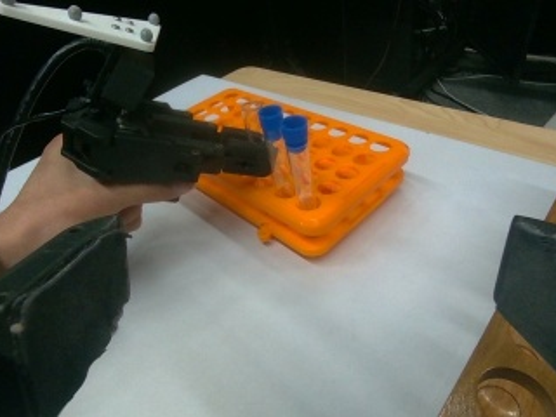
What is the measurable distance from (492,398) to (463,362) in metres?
0.10

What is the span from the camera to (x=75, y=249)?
2.71 inches

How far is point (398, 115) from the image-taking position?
48.0 centimetres

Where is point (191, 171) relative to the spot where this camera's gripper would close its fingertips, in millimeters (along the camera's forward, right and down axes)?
(127, -62, -30)

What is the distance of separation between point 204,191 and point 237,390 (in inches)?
7.59

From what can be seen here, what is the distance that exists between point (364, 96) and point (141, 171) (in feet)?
1.28

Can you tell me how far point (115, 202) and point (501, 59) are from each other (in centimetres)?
177.4

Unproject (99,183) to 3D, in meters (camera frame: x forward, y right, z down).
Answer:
(0.230, -0.110, -0.016)

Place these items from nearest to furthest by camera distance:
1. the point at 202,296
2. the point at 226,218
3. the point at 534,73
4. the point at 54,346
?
the point at 54,346, the point at 202,296, the point at 226,218, the point at 534,73

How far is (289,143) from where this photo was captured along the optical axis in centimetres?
22.9

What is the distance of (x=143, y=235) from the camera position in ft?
1.14

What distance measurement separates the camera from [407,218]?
314mm

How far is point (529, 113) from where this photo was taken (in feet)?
5.01

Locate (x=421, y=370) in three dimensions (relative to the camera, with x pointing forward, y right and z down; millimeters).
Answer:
(219, 83, 94)

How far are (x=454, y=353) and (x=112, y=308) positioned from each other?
8.36 inches

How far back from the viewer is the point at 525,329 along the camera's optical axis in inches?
3.11

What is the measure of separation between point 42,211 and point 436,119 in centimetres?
42.4

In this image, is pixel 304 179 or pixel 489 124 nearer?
pixel 304 179

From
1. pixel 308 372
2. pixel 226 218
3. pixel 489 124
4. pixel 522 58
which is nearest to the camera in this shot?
pixel 308 372

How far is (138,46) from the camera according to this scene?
0.643 ft

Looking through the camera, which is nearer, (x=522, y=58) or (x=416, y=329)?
(x=416, y=329)

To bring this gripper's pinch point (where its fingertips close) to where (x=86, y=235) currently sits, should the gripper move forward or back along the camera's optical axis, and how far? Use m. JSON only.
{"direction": "back", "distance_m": 0.038}

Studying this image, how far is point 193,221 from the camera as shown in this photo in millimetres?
351

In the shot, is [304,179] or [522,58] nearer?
[304,179]

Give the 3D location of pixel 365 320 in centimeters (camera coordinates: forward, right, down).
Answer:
(24.9, 5.8, 7.4)

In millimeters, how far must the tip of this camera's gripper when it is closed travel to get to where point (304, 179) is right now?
141

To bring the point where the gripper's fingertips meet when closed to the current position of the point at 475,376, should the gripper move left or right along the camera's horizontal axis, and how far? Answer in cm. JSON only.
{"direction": "right", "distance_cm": 6.2}
